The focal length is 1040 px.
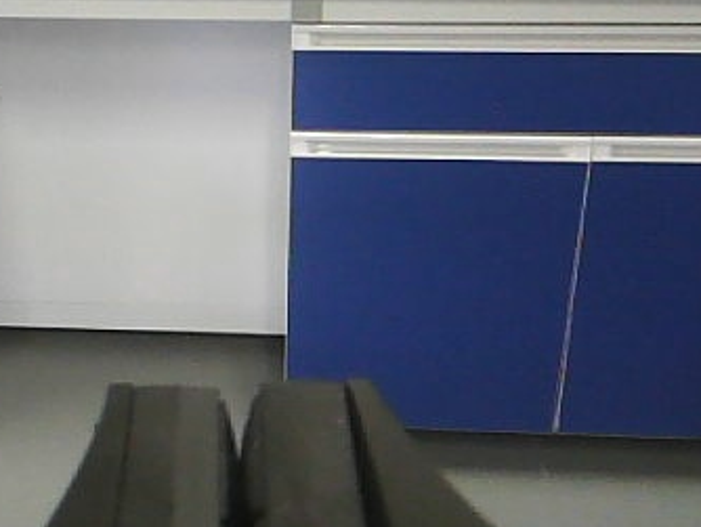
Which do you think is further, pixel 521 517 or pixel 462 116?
pixel 521 517

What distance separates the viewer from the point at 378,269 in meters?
1.452

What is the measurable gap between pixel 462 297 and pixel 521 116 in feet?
0.887

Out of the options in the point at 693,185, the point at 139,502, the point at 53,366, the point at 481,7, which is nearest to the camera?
the point at 139,502

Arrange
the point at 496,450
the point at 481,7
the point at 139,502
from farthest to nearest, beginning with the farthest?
1. the point at 496,450
2. the point at 481,7
3. the point at 139,502

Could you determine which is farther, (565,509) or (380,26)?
(565,509)

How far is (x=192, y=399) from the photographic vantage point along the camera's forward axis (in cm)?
10.8

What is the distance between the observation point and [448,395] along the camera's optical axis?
1546 millimetres

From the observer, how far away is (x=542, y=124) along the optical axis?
1.364m

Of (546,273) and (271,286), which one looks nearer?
(546,273)

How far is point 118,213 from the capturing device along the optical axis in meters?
1.789

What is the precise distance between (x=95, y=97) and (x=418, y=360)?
0.687m

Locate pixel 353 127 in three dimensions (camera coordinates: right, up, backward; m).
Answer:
(0.004, 0.178, -1.356)

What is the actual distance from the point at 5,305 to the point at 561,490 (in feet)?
3.291

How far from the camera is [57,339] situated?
189.6 cm

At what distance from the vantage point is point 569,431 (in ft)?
5.179

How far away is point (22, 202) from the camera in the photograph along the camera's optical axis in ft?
5.817

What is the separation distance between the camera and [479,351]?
4.968ft

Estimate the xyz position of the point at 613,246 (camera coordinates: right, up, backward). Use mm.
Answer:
(348, 24, -1443)

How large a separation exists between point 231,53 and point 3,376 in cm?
69.2

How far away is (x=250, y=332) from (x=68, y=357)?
0.332 metres

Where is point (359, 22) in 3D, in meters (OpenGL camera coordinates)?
(0.012, 0.302, -1.291)

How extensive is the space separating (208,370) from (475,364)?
52.3cm
